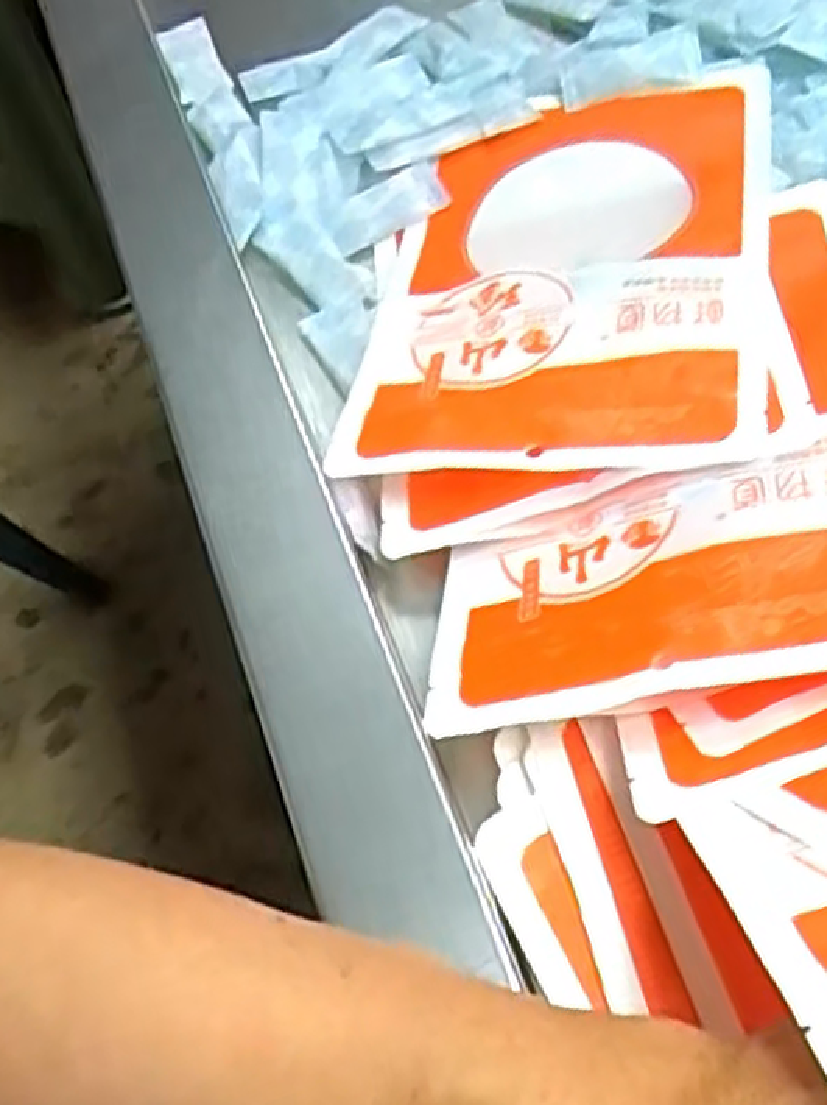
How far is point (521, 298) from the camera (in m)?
0.475
